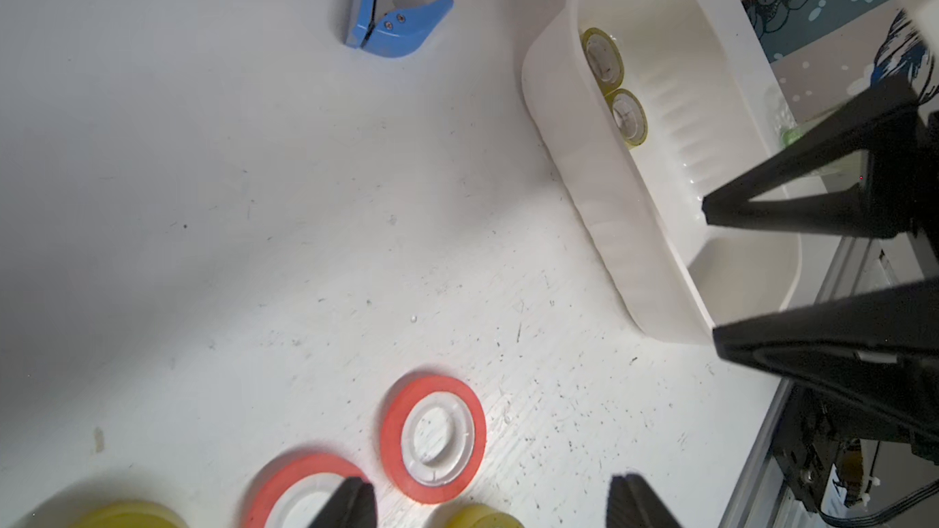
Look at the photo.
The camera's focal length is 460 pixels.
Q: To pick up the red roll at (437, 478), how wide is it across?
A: 5.3 centimetres
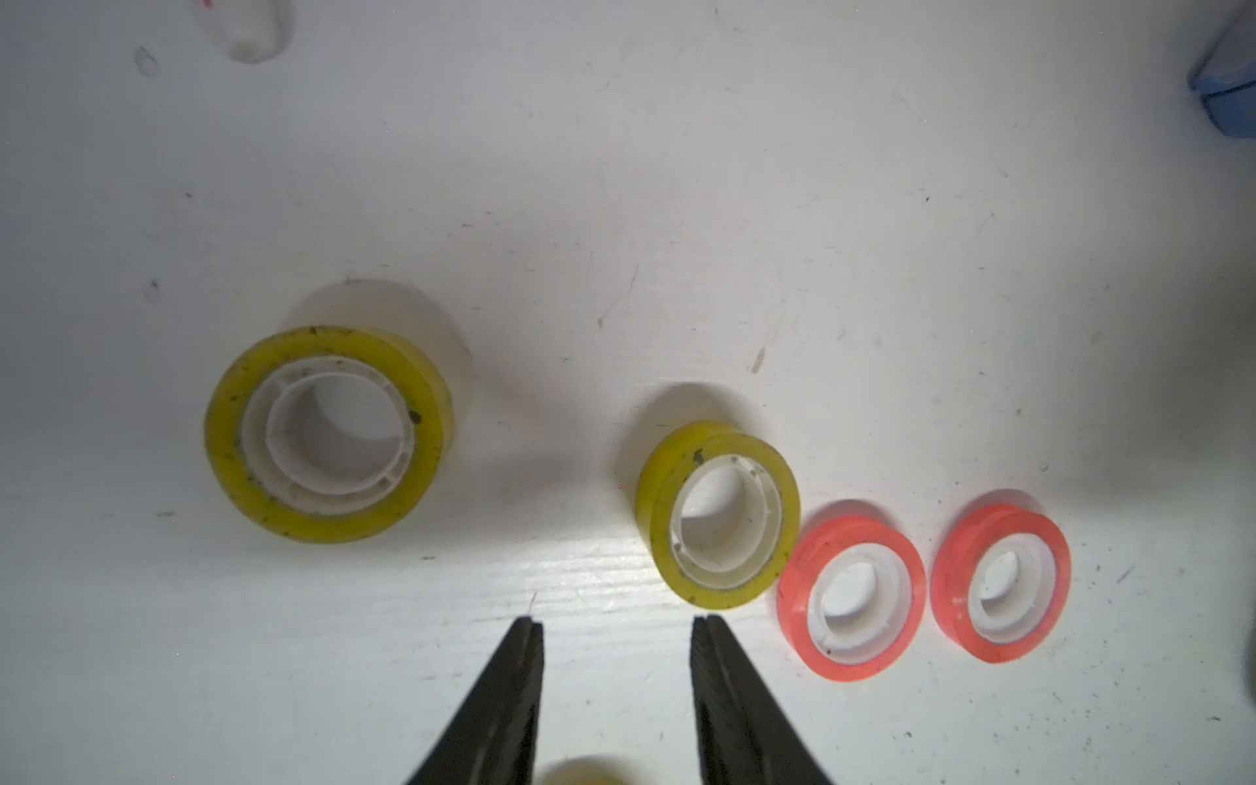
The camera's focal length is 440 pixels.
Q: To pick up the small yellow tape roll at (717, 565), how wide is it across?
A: 4.8 centimetres
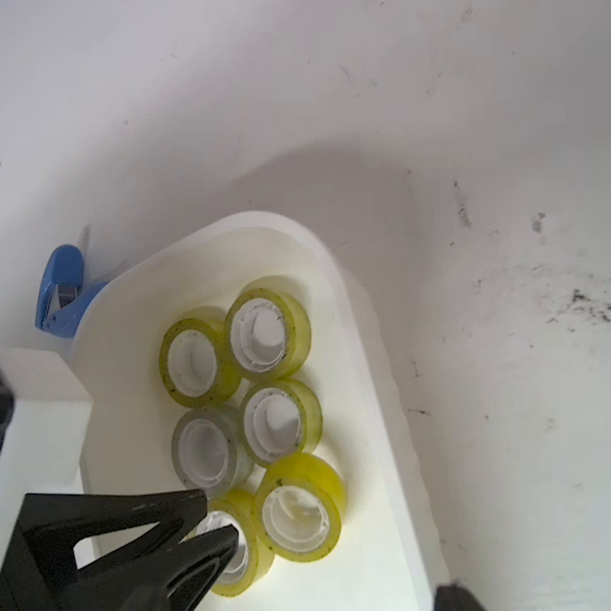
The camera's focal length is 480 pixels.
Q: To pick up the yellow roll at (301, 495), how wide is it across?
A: 4.2 centimetres
